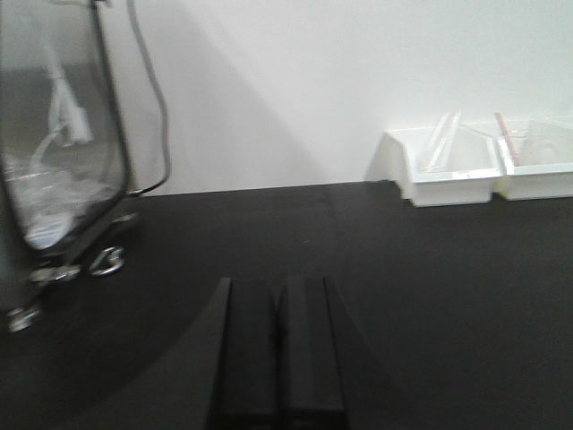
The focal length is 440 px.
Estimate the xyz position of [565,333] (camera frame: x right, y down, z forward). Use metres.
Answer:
(0.271, 0.130, 0.418)

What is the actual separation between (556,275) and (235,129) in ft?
2.173

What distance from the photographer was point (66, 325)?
510 mm

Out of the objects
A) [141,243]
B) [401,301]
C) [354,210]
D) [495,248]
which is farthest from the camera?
[354,210]

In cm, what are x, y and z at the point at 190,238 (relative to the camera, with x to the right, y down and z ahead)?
(-14.5, 7.3, 74.2)

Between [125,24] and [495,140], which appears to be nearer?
[495,140]

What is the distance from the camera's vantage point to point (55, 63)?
69.8 cm

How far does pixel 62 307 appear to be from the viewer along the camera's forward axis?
550 millimetres

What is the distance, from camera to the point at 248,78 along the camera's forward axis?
94.3 cm

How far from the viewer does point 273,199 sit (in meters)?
0.921

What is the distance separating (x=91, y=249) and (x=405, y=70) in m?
0.696

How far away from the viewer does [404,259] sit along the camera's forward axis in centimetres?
59.9

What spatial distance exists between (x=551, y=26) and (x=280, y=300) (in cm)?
102.5

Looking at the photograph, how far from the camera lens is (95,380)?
0.417 metres

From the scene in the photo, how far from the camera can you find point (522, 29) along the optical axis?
0.894 m

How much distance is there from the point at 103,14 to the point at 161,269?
580 millimetres

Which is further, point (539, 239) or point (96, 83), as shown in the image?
point (96, 83)

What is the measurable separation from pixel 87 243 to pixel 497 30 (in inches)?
33.95

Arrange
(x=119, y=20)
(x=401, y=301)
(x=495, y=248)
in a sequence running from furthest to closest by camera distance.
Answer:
(x=119, y=20)
(x=495, y=248)
(x=401, y=301)

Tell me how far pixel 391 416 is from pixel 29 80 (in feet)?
2.341

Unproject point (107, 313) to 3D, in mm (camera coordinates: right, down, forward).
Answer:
(-201, 141, 528)

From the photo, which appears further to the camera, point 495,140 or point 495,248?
point 495,140

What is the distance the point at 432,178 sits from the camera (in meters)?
0.754
